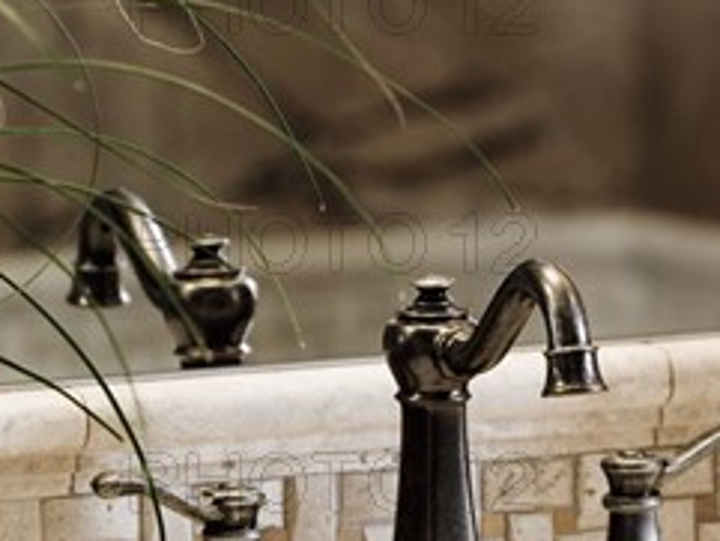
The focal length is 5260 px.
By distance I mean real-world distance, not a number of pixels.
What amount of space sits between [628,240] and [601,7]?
6.1 inches

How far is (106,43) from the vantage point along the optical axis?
334 centimetres

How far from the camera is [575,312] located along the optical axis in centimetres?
298

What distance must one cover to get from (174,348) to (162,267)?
0.29 ft

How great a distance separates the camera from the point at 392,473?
3.42 metres

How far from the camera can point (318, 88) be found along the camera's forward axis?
3.40m

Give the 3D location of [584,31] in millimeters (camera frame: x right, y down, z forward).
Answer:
(148, -158, 3478)

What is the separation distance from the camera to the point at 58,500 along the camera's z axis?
10.8 ft

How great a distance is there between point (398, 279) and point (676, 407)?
225 millimetres

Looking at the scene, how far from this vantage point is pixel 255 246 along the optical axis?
3.37m

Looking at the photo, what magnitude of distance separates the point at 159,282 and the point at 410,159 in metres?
0.43

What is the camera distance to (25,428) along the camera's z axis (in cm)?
326

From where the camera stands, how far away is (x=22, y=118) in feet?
10.9

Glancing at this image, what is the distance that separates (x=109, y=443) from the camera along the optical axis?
329 centimetres

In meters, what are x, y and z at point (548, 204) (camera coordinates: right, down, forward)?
(0.12, -0.04, 3.46)

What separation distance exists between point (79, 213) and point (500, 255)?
1.01 feet

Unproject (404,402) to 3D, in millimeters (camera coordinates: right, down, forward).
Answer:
(28, 81, 3237)

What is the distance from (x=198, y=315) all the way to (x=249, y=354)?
53 millimetres
